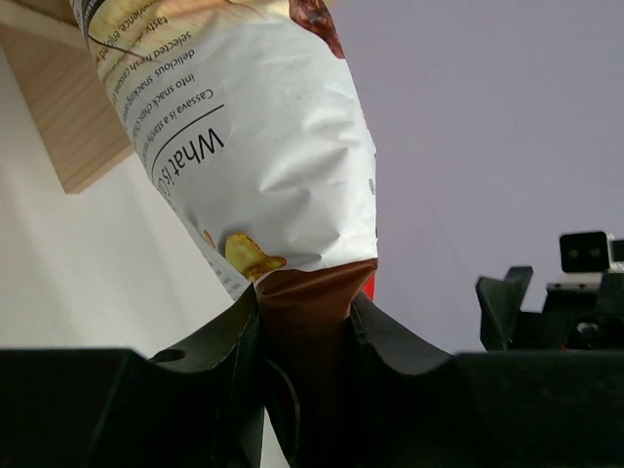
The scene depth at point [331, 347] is 10.3cm.
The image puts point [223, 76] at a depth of 11.7cm.
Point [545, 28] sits 56.6cm from the camera.
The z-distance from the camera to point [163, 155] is 12.4cm.
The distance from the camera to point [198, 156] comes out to 11.9cm.
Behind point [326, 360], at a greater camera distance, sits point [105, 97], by 26.2cm.
